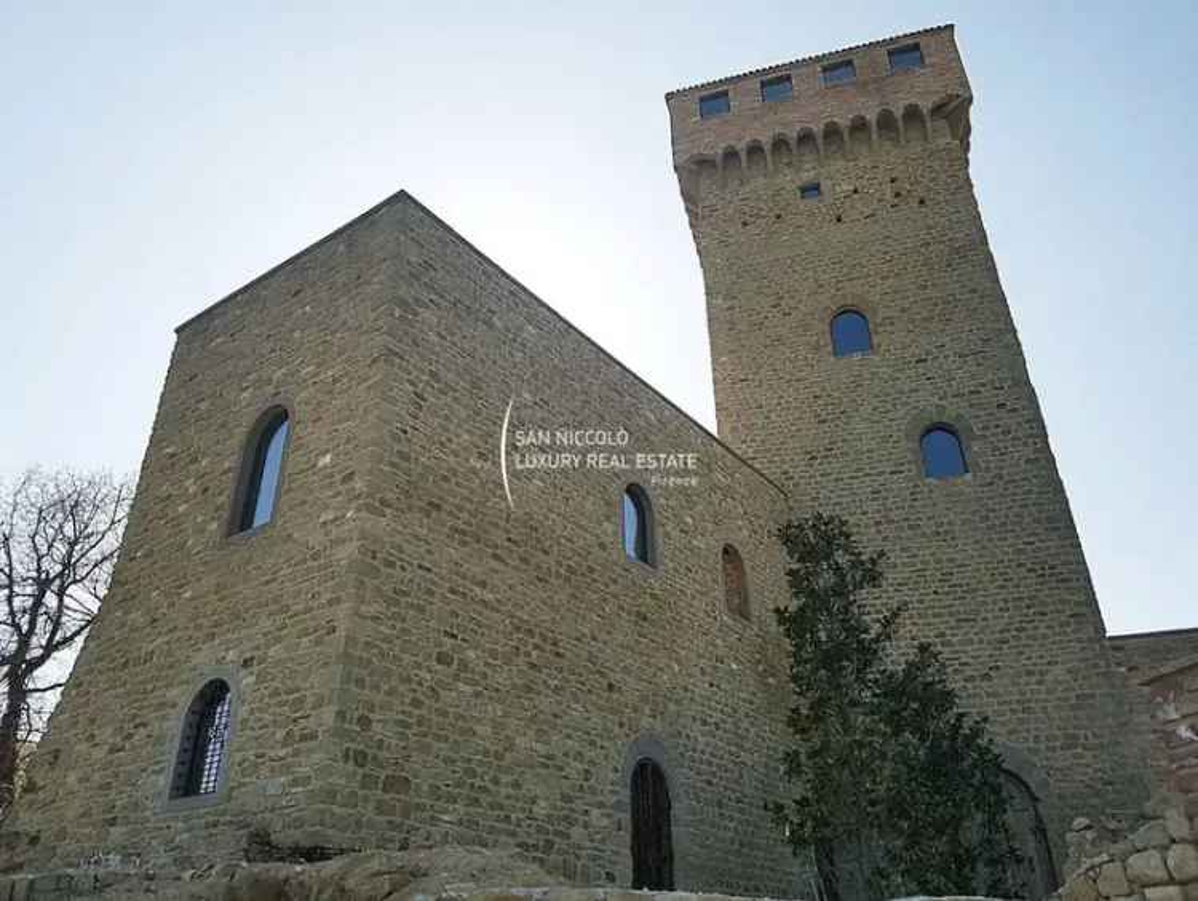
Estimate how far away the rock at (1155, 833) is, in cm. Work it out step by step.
Opposite edges: (1136, 837), (1171, 837)
True span ≈ 18.9 cm
Span in the image = 1171 - 1136 = 35 px
Focal length ≈ 880 px
Depth = focal length * true span / span in the image = 880 * 18.9 / 35 = 475.2 cm
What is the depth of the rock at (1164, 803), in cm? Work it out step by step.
Opposite edges: (1145, 807), (1183, 807)
True span ≈ 20.6 cm
Span in the image = 1183 - 1145 = 38 px
Depth = focal length * true span / span in the image = 880 * 20.6 / 38 = 477.1 cm
